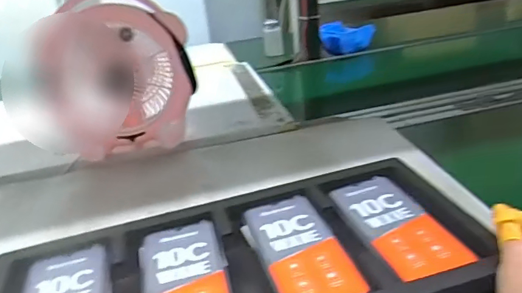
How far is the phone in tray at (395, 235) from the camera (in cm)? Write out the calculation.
Edge pixels: (329, 193), (478, 259)
Real size ~ 17.1 cm
Size in the image = sqrt((478 - 329)**2 + (259 - 193)**2) = 163 px
Focal length ~ 460 px
Distance from the camera = focal length * real size / size in the image = 460 * 17.1 / 163 = 48.3 cm
